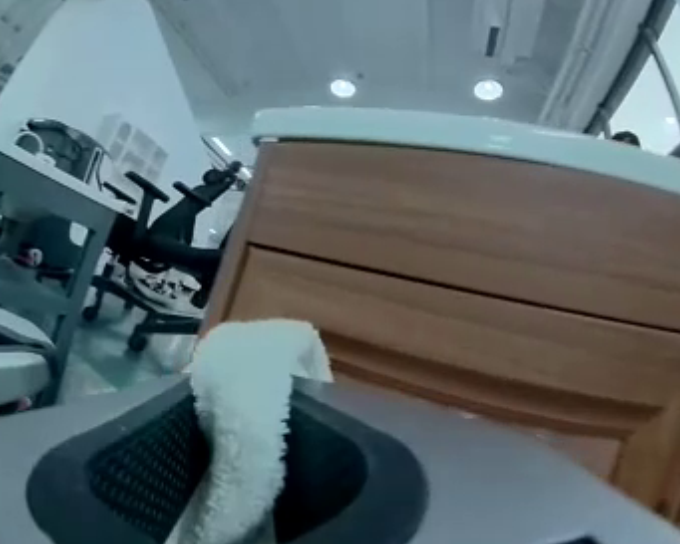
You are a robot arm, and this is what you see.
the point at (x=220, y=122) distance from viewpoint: 831 centimetres
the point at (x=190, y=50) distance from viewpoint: 611 centimetres
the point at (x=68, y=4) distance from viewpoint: 146 centimetres
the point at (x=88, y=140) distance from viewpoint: 171 centimetres
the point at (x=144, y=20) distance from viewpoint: 290 centimetres
